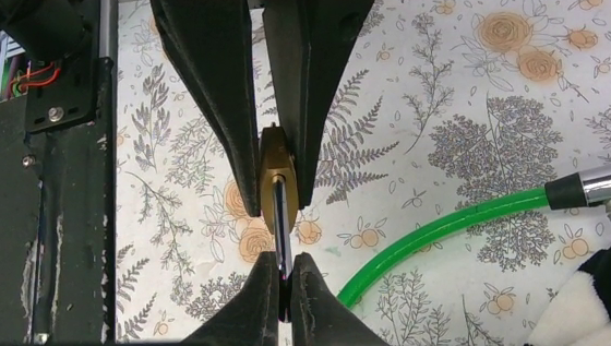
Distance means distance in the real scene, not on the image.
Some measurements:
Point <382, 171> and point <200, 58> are 24.1 centimetres apart.
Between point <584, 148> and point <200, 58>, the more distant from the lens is point <584, 148>.
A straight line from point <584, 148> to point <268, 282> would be 29.7 centimetres long.
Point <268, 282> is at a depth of 11.3 centimetres.
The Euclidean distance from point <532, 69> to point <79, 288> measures 38.5 centimetres.
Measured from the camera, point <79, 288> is 35.6 centimetres away.
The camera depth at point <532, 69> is 36.3 centimetres.
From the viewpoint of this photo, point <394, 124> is 36.6 centimetres away.
